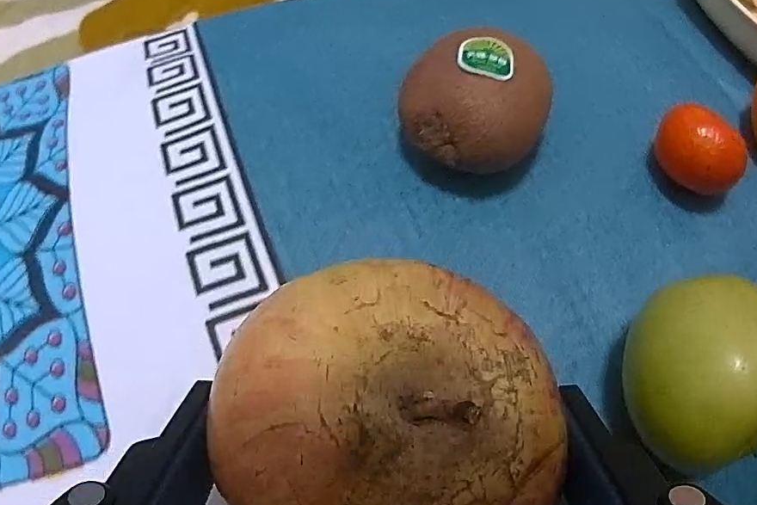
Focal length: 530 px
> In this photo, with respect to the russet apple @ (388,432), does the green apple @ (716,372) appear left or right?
right
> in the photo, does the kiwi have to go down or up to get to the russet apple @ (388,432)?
down
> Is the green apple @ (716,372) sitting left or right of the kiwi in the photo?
right
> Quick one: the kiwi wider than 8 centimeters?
no
